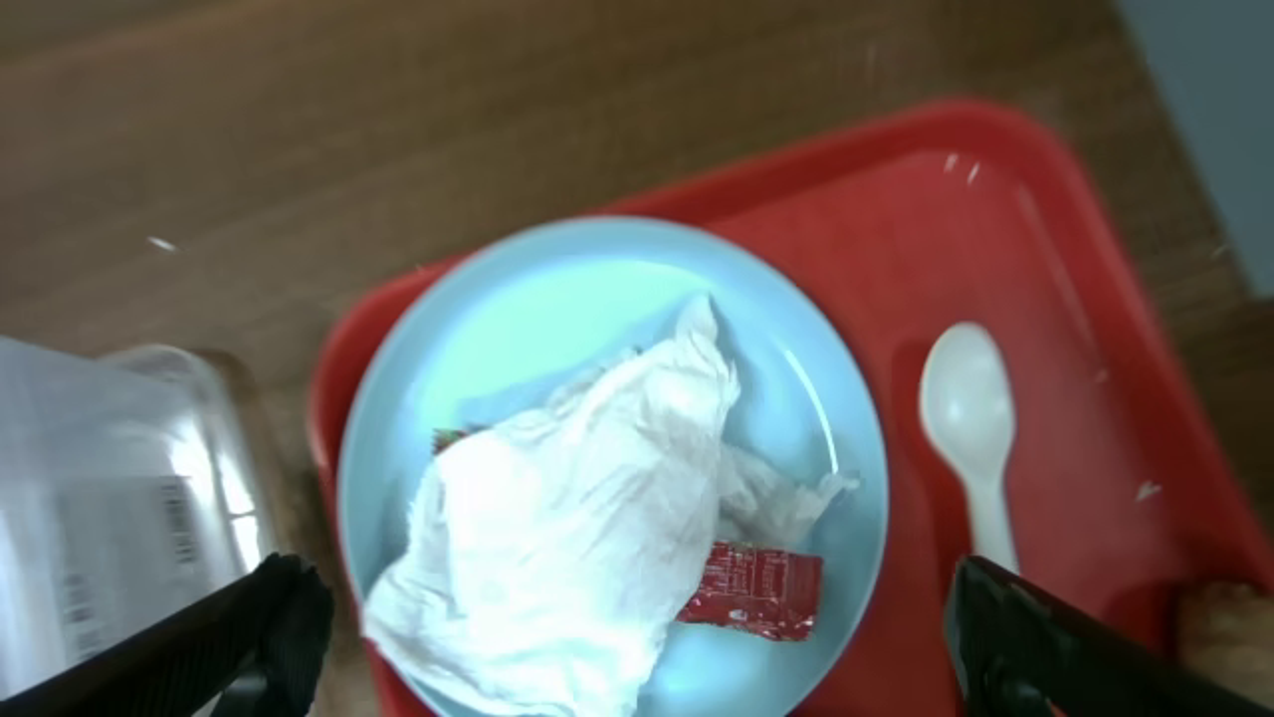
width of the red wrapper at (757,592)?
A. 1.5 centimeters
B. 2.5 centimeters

B.

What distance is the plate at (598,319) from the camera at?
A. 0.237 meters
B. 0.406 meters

A.

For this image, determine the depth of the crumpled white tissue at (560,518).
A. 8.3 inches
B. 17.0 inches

A.

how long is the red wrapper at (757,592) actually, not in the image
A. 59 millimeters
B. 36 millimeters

B.

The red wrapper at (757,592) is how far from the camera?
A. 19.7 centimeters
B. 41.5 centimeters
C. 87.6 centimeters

A.

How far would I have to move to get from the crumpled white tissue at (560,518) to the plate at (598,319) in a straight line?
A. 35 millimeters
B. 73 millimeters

B.

